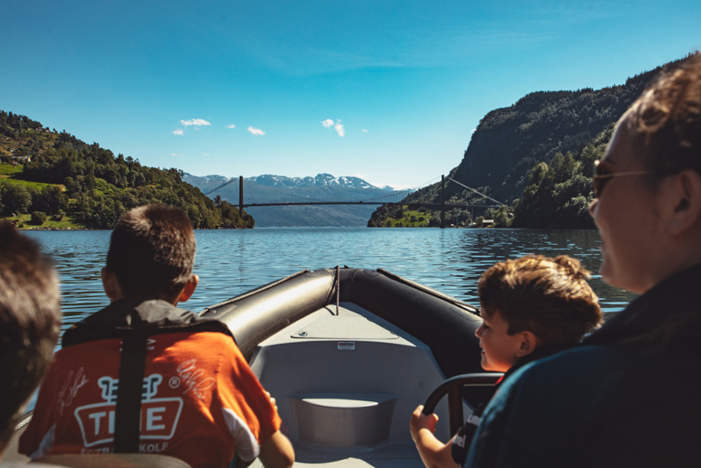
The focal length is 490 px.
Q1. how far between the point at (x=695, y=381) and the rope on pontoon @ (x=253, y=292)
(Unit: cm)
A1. 247.7cm.

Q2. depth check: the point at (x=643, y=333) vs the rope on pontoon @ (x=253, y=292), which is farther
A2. The rope on pontoon @ (x=253, y=292).

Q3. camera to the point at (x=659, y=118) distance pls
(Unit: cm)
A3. 245.0cm.

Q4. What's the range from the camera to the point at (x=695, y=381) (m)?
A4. 2.432m.

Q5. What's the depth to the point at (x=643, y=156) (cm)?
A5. 245.9cm.

